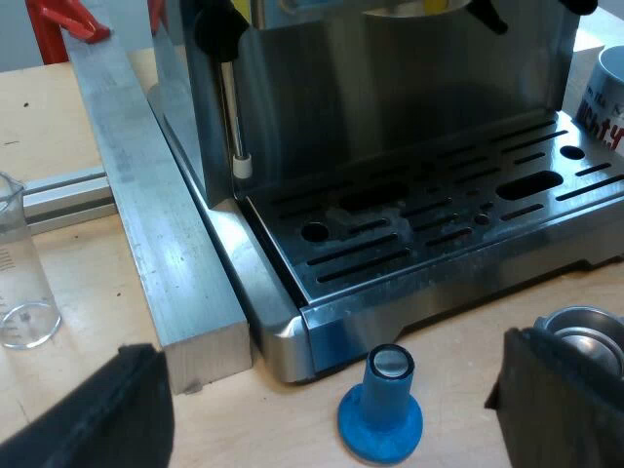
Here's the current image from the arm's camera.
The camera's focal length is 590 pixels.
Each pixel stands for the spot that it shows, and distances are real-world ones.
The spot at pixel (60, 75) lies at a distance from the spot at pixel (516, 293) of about 52.9 centimetres.
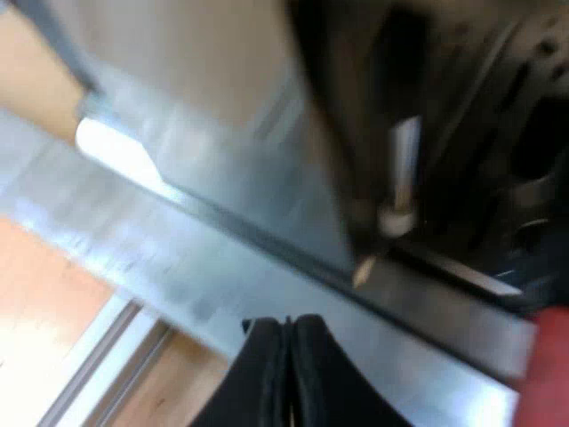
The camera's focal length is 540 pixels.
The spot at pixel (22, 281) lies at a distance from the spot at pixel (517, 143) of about 28.7 centimetres.
